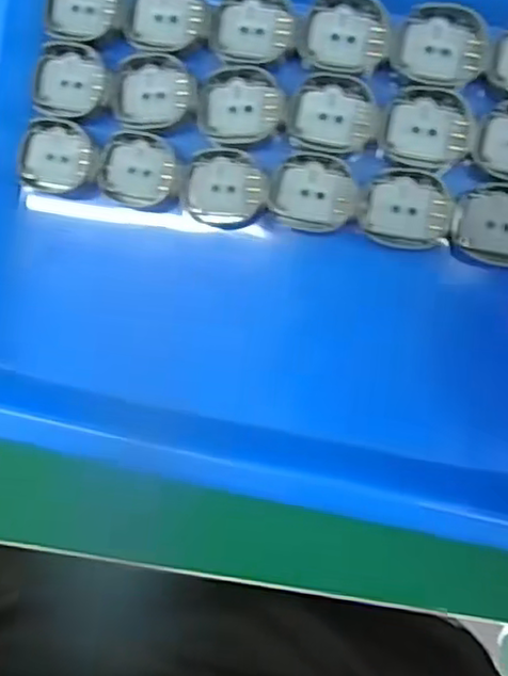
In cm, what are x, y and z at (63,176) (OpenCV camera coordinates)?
(-6.6, -5.6, 23.2)

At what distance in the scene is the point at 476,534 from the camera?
0.222 metres

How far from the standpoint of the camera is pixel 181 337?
0.792 feet

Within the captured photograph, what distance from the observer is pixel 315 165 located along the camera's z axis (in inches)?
8.81

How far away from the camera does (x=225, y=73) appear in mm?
221

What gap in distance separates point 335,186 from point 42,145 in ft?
0.332

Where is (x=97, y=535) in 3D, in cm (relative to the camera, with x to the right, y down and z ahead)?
(-6.6, 8.2, 29.5)

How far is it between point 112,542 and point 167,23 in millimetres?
206

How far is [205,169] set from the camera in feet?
0.742

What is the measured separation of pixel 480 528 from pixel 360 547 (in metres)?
0.068

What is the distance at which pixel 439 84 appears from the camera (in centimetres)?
21.6

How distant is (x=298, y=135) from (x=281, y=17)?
0.039m

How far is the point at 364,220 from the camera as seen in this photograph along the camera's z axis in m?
0.223

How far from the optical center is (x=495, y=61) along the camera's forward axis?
0.214m

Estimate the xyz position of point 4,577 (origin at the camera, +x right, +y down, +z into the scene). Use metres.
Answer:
(-0.123, 0.116, 0.346)

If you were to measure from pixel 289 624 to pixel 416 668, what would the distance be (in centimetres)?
8.1

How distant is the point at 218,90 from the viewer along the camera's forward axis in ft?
0.730
